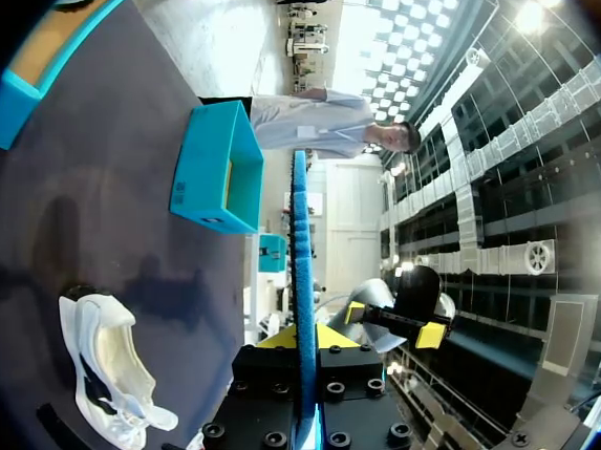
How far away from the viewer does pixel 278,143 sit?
approx. 127.9 centimetres

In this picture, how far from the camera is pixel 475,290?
approx. 367.8 centimetres

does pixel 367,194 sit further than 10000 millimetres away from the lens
no

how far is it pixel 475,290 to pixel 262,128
approx. 522.4 centimetres

